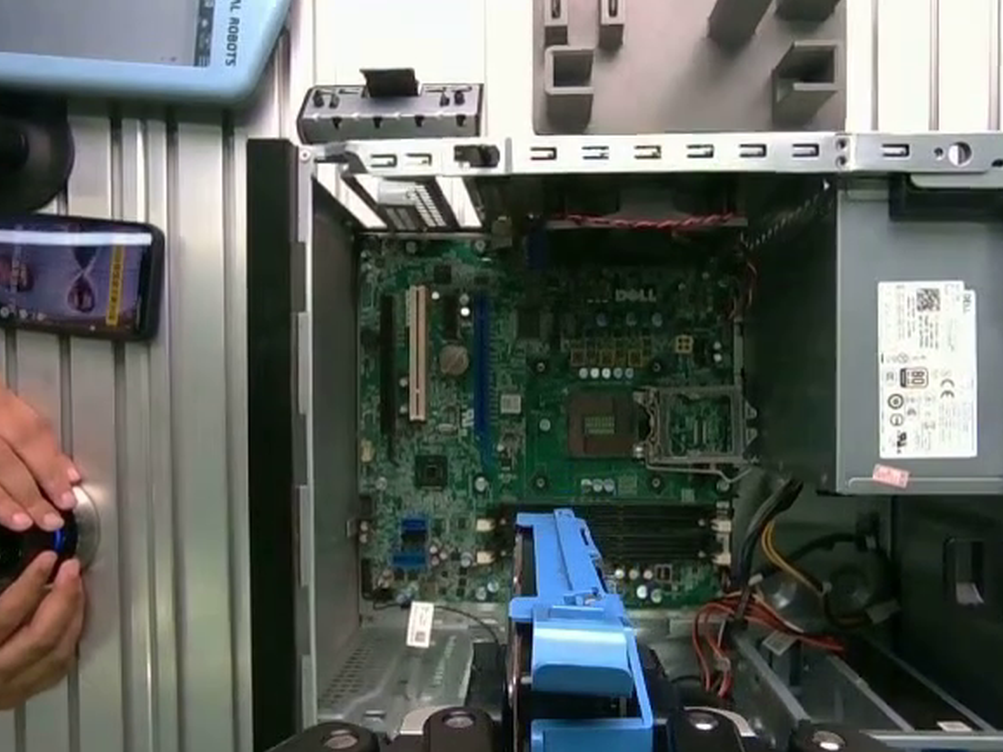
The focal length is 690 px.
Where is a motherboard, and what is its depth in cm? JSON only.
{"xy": [538, 374], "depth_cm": 44.8}
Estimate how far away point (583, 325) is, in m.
0.45
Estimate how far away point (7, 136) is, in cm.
45.2
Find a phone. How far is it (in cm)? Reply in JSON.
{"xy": [72, 277], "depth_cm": 46.6}
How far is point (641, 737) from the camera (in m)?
0.11
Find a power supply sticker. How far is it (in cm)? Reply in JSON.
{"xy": [925, 316], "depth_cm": 30.1}
